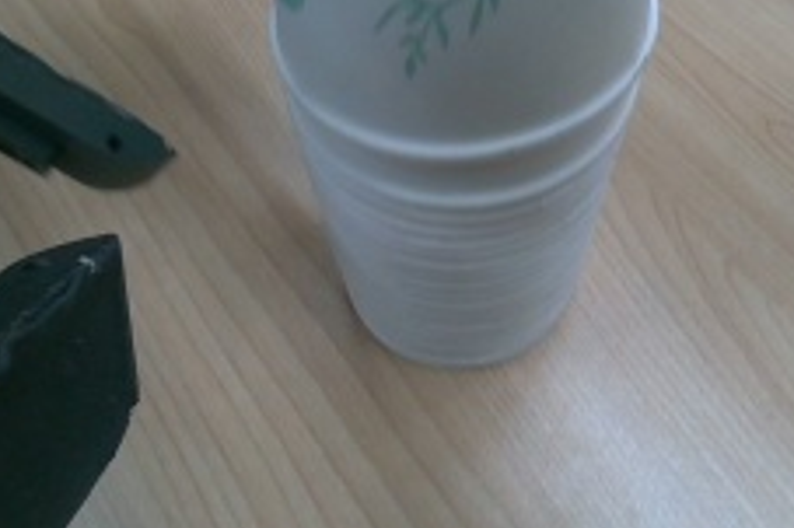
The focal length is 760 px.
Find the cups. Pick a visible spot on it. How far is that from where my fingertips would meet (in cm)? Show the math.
Where the fingertips would meet: at (475, 263), depth ≈ 11.2 cm
Cups: at (470, 152), depth ≈ 12.8 cm
Ahead = object depth - fingertip depth = 12.8 - 11.2 = 1.6 cm
Right of the fingertips ≈ 0.0 cm
Down from the fingertips ≈ -1.8 cm
Straight-line distance = √(ahead² + right² + down²) = √(1.6² + 0.0² + (-1.8)²) = 2.4 cm
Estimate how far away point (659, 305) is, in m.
0.228
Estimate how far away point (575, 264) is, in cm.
19.3
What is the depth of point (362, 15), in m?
0.111
